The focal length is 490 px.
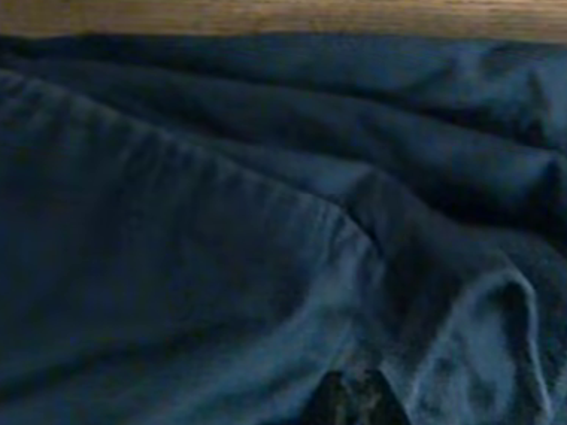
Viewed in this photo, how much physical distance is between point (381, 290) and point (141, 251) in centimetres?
7.7

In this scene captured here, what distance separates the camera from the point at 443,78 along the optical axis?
13.0 centimetres

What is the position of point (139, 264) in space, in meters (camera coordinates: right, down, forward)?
(-0.045, 0.017, 0.162)

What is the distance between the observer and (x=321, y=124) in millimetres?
142

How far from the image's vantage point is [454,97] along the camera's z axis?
13.1 centimetres

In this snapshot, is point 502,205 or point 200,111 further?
point 200,111

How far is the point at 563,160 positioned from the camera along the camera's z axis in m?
0.122

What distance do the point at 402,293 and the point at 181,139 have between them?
0.265ft

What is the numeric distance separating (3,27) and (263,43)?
8.9 cm

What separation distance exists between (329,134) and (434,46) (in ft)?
0.125

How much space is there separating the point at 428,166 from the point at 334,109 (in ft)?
0.103

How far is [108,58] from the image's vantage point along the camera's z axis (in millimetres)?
160

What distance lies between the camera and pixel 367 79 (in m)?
0.137

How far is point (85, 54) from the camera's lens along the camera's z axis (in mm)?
162

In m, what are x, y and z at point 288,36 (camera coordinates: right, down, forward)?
(0.002, -0.050, 0.141)

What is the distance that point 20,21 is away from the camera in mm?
170

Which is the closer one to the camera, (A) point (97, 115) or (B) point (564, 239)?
(B) point (564, 239)

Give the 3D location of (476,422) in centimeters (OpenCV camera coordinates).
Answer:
(5.8, 6.4, 13.8)

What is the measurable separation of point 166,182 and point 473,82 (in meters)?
0.095

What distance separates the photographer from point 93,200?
163mm
